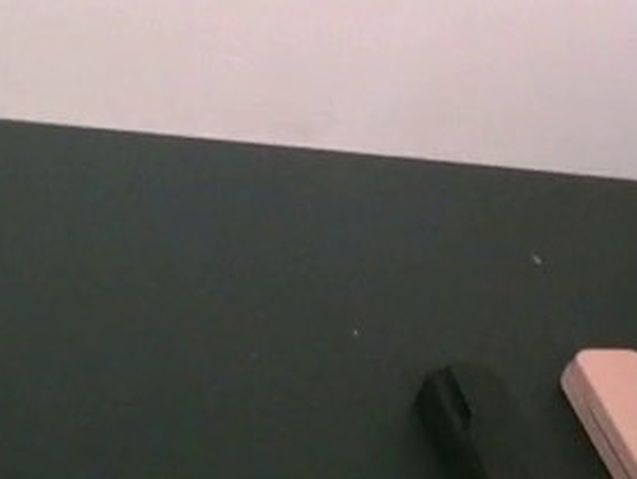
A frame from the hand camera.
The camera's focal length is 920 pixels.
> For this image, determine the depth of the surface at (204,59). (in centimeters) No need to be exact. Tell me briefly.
About 76 cm from the camera.
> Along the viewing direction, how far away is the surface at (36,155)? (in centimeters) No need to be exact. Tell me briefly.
72 cm from the camera.
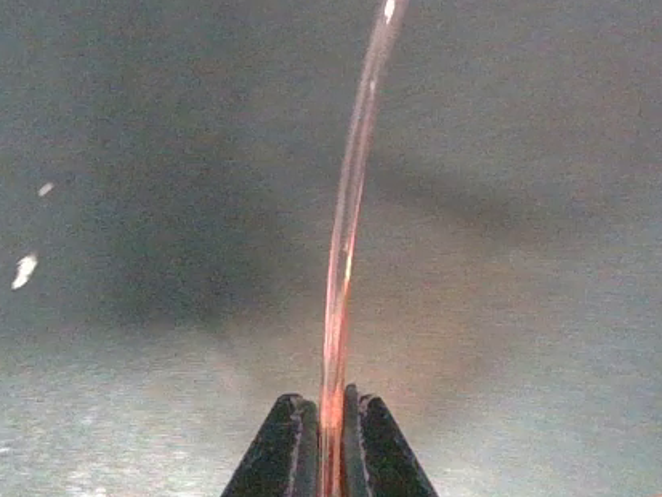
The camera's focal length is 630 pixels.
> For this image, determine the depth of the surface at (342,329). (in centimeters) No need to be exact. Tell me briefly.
About 12 cm from the camera.
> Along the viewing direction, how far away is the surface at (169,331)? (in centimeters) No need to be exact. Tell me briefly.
12 cm from the camera.
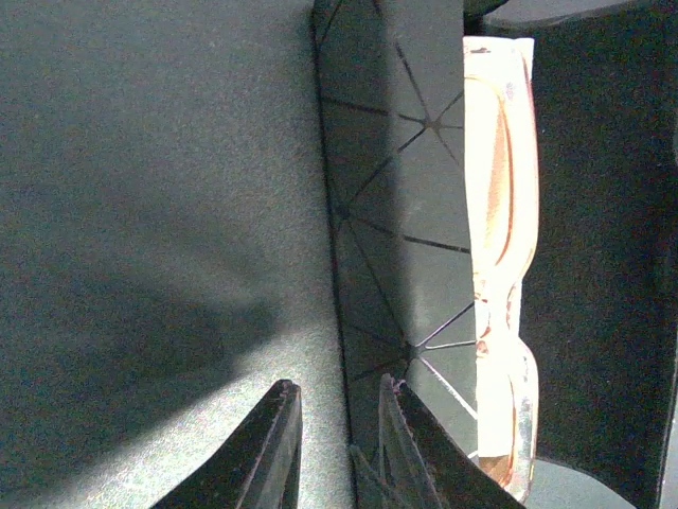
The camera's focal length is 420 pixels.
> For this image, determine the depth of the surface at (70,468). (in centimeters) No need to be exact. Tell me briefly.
About 9 cm from the camera.
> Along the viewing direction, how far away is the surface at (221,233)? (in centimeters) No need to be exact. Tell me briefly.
10 cm from the camera.
